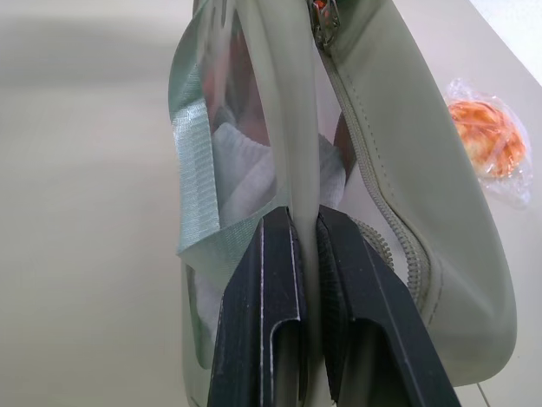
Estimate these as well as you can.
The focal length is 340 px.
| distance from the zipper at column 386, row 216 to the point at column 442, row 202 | 1.7 cm |
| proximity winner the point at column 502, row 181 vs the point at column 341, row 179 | the point at column 341, row 179 |
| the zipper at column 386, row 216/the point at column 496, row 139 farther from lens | the point at column 496, row 139 |
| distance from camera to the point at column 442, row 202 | 10.0 cm |
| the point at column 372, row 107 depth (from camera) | 11.4 cm |
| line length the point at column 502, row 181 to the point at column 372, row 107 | 35.0 cm |
